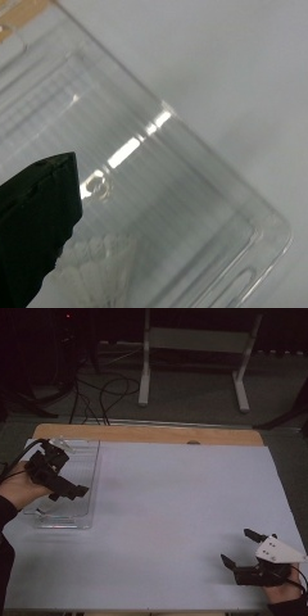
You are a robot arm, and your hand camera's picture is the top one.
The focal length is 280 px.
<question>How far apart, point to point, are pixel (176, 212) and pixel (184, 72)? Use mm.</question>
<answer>134</answer>
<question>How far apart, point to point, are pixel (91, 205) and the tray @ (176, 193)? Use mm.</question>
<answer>75</answer>
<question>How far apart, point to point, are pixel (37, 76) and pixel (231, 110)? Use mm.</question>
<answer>192</answer>
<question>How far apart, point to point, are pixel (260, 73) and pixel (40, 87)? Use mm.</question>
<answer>216</answer>
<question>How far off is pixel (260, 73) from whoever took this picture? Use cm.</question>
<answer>26.2</answer>
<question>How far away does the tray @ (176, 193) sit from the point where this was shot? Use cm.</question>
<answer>24.5</answer>
